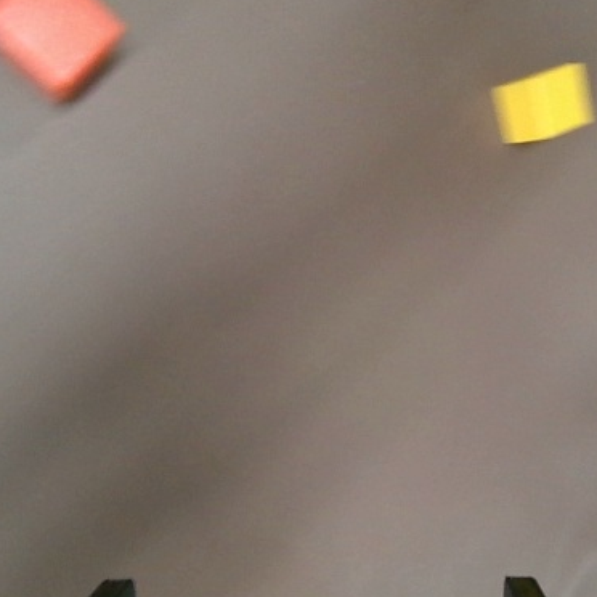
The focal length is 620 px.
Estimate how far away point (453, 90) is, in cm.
51.0
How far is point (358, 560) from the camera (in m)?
0.557
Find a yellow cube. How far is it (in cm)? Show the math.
Position in the image: (544, 103)
Opposite edges: (536, 75), (553, 136)
Span in pixels = √((553 - 536)² + (136 - 75)²) = 63 px
Real span ≈ 5.0 cm
Distance = focal length · real span / span in pixels = 620 · 5.0 / 63 = 49.2 cm
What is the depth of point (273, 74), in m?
0.443
